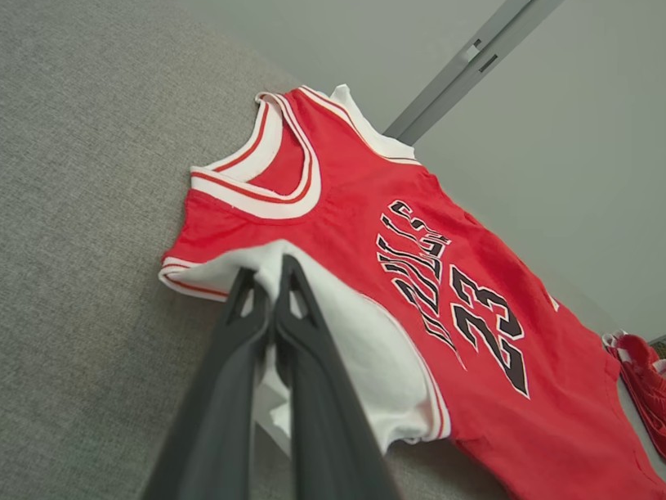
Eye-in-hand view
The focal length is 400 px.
Quick one: the point at (450, 92) or the point at (52, 146), which is farther out from the camera?
point at (450, 92)
In this picture, how far from the camera is the point at (421, 318)? Use millimetres.
264
What distance separates the point at (247, 132) from the camera? Use millimetres.
271
